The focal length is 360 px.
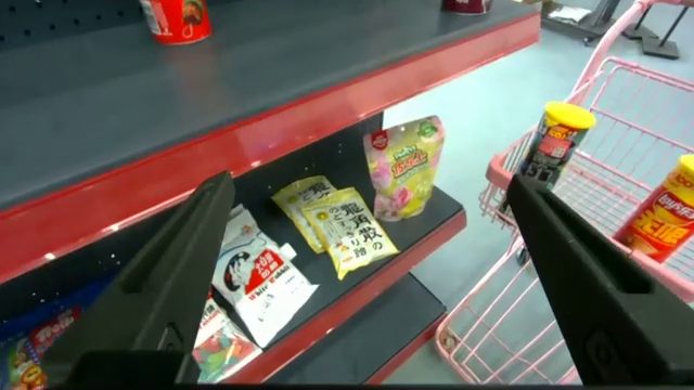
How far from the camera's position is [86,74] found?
35.5cm

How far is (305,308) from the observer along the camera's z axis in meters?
0.613

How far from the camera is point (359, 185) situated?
82.0 centimetres

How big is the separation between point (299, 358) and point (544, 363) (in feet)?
2.291

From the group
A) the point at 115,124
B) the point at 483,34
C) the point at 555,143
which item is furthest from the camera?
the point at 555,143

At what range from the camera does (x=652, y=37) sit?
300.2cm

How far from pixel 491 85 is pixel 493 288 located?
1.612 meters

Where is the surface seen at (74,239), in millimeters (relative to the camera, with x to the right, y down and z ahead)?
(-187, 24, 241)

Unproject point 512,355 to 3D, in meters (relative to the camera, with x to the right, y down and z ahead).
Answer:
(0.478, 0.435, 1.015)

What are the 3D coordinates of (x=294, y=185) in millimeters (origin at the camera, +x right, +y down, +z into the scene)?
(-118, -43, 800)

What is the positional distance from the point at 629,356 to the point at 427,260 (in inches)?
47.43

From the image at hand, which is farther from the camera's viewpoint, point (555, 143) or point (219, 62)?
point (555, 143)

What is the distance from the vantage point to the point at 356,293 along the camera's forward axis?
647mm

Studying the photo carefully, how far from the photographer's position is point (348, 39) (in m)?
0.389

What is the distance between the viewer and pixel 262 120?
291 mm

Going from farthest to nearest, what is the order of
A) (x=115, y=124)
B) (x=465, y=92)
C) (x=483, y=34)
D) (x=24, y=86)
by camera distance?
(x=465, y=92), (x=483, y=34), (x=24, y=86), (x=115, y=124)

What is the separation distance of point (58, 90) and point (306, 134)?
0.244m

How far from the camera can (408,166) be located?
68.3 cm

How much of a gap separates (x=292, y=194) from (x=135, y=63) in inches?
17.30

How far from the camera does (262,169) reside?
73.6 centimetres

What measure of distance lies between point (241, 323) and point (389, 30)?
49.7 centimetres

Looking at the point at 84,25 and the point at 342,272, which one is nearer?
the point at 84,25
